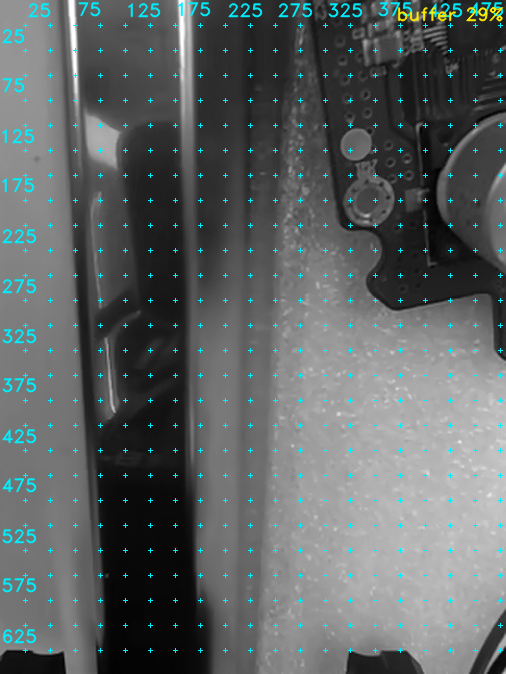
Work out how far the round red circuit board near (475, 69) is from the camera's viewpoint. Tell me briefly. Estimated at 0.070 m.
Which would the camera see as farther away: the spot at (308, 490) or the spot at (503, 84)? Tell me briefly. The spot at (308, 490) lies farther out.
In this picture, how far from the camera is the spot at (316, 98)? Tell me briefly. Close to 0.078 m.
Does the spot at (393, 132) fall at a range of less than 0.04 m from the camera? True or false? false
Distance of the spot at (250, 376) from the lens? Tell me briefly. 0.086 m, roughly.
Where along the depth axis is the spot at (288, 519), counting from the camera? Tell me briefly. Close to 0.093 m.
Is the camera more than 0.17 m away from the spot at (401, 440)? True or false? false
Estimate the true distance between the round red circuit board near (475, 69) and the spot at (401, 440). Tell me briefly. That's roughly 0.048 m.
